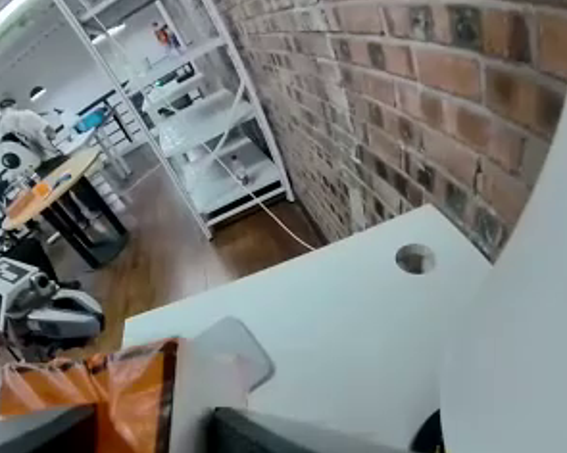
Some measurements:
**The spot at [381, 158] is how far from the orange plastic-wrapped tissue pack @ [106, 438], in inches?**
around 24.9 inches

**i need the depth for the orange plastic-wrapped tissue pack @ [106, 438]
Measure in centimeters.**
around 7.2 centimeters

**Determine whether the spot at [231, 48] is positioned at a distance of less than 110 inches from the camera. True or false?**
true

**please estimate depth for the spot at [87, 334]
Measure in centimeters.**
around 29.1 centimeters

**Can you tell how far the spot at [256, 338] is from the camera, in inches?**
around 16.0 inches

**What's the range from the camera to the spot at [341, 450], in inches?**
around 2.9 inches

